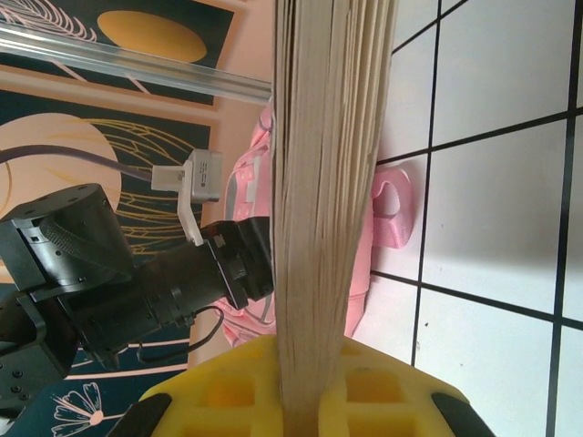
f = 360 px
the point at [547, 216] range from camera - 0.18 m
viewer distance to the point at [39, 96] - 0.67 m
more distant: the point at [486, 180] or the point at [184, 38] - the point at [184, 38]
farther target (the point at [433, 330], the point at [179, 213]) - the point at [179, 213]
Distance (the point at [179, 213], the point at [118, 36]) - 0.51 m
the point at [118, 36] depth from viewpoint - 0.63 m
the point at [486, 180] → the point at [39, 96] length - 0.77 m
